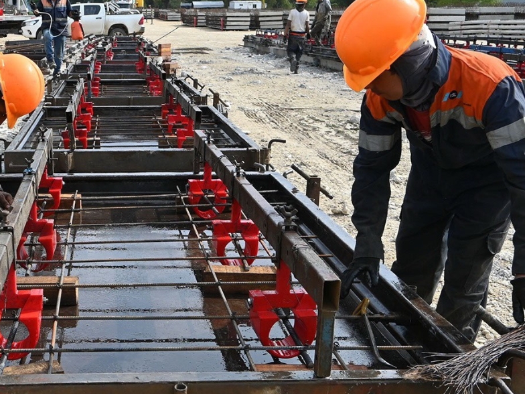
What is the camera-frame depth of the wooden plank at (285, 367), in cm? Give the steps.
Edge pixels: (254, 368), (308, 368)
Physical span across the line of sight ≈ 20.7 cm
Apparent span = 308 − 254 = 54 px
Focal length ≈ 650 px
Distance from the camera = focal length × physical span / apparent span = 650 × 20.7 / 54 = 249.2 cm
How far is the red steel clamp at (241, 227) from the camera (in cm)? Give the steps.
Edge pixels: (234, 199), (234, 265)
Physical span across the line of sight ≈ 37.1 cm
Apparent span = 265 − 199 = 66 px
Distance from the camera = focal length × physical span / apparent span = 650 × 37.1 / 66 = 365.4 cm
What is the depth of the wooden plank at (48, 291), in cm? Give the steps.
Edge pixels: (18, 288), (77, 289)
Physical span across the line of sight ≈ 28.2 cm
Apparent span = √((77 − 18)² + (289 − 288)²) = 59 px
Distance from the camera = focal length × physical span / apparent span = 650 × 28.2 / 59 = 310.7 cm
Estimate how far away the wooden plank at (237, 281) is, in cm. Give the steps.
Edge pixels: (199, 279), (275, 279)
Physical span across the line of sight ≈ 39.2 cm
Apparent span = 275 − 199 = 76 px
Distance from the camera = focal length × physical span / apparent span = 650 × 39.2 / 76 = 335.3 cm
